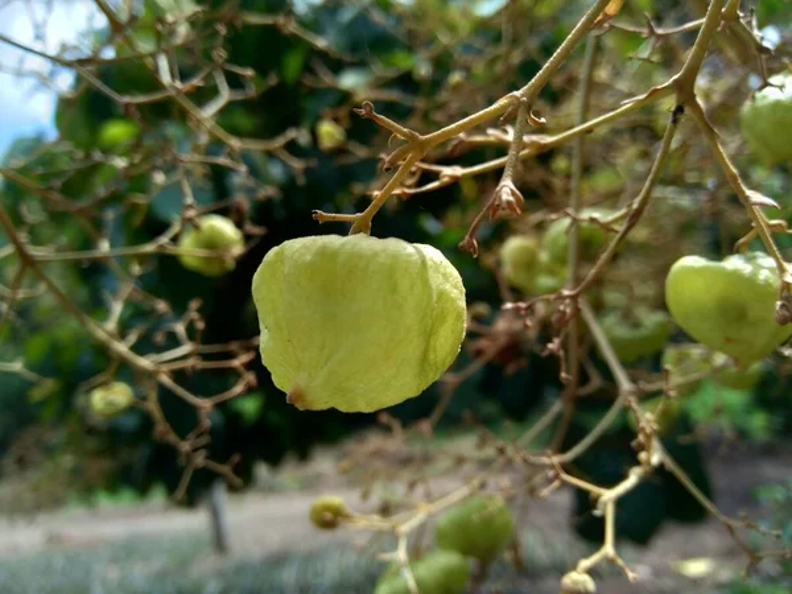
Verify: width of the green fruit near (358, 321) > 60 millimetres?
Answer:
no
